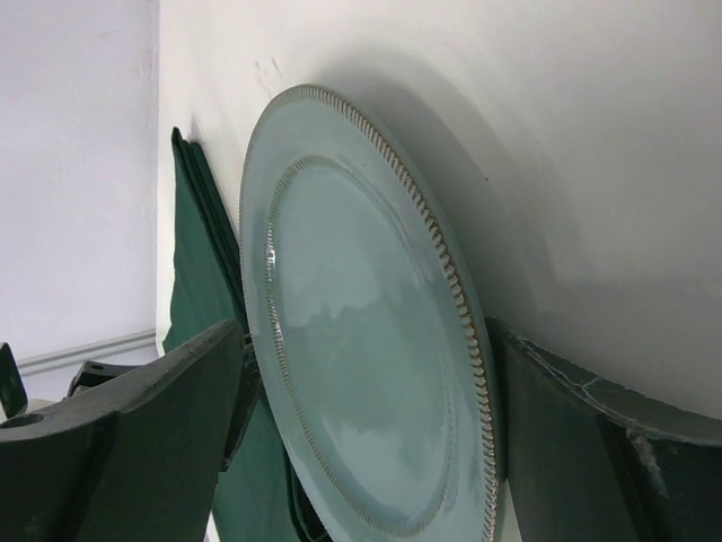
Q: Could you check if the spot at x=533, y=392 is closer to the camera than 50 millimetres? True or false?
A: False
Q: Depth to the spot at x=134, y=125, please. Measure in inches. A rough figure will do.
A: 23 inches or so.
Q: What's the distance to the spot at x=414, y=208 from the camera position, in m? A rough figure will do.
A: About 0.14 metres from the camera.
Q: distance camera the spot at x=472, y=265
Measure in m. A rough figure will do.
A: About 0.15 metres from the camera.
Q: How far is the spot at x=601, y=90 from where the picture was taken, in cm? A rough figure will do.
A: Its depth is about 10 centimetres.
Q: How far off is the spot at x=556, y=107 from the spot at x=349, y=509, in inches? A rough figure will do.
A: 9 inches
